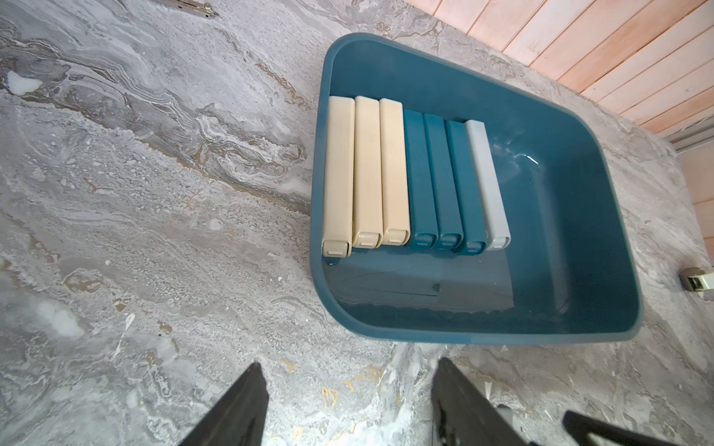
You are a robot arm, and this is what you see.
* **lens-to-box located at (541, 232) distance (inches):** 12.7
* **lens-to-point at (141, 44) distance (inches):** 9.1
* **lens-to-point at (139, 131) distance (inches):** 8.4
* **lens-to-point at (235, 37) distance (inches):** 10.4
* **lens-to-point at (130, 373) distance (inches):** 6.8
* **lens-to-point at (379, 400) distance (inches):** 8.6
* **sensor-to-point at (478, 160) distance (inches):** 10.7
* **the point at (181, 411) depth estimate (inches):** 6.9
